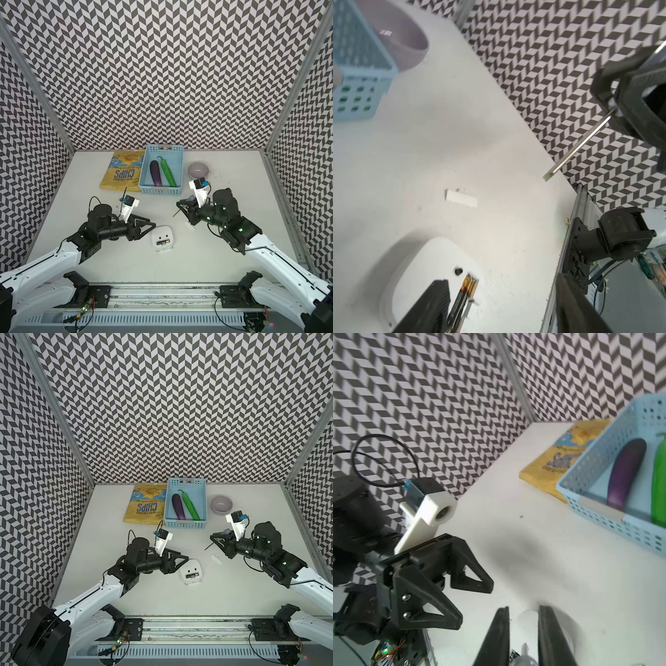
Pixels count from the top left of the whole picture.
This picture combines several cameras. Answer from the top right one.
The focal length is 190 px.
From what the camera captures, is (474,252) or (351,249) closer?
(351,249)

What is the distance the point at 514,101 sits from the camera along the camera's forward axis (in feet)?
2.28

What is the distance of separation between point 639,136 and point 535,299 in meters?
0.27

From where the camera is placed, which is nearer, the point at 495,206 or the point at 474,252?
the point at 474,252

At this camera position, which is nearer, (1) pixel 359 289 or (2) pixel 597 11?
(1) pixel 359 289

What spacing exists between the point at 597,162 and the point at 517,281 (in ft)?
1.59

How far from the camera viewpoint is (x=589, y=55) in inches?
22.32

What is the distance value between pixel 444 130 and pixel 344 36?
0.19 meters

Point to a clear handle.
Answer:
(578, 147)

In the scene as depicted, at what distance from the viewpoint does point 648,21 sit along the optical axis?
0.51 m

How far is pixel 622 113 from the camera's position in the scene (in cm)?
15.7

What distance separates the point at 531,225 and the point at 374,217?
0.29 metres

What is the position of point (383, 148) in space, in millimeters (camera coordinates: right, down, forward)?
(-163, -24, 246)

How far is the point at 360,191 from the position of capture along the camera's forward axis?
7.82 inches

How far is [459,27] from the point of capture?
0.69 metres

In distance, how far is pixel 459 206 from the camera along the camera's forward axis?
0.954 feet

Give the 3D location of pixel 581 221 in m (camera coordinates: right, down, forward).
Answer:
(0.207, 0.134, 0.510)

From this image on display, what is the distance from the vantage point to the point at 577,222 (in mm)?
489
